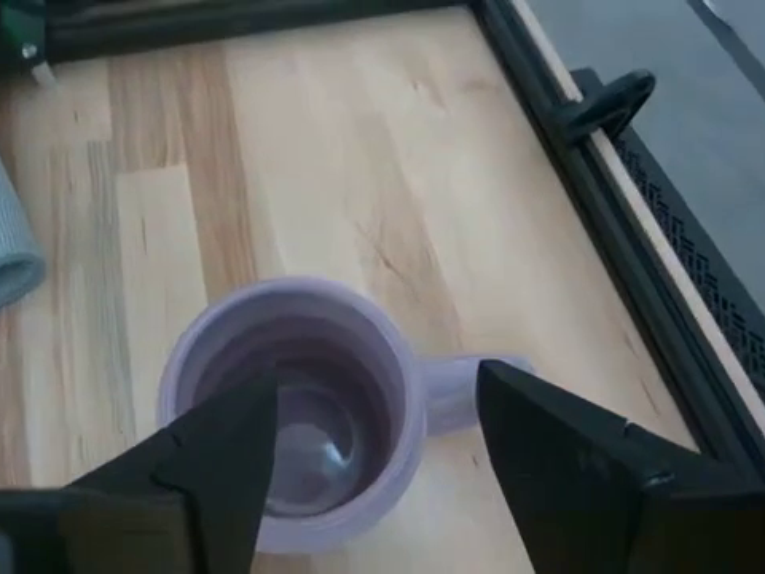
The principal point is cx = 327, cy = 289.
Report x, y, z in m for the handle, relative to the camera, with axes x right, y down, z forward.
(0.061, 0.042, 0.261)
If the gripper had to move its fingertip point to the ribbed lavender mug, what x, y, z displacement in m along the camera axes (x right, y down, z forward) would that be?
(-0.007, 0.002, 0.083)
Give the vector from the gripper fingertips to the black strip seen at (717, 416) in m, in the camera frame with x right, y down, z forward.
(0.184, 0.045, 0.147)
